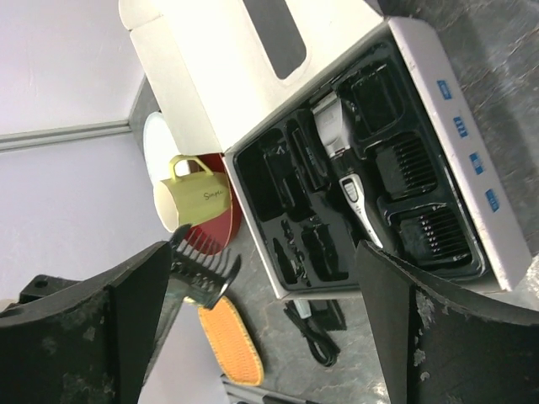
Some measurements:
What is the current distance between the fingertips and the yellow cup at (x=194, y=198) in mm? Roughly is fine. Approximately 355 millimeters.
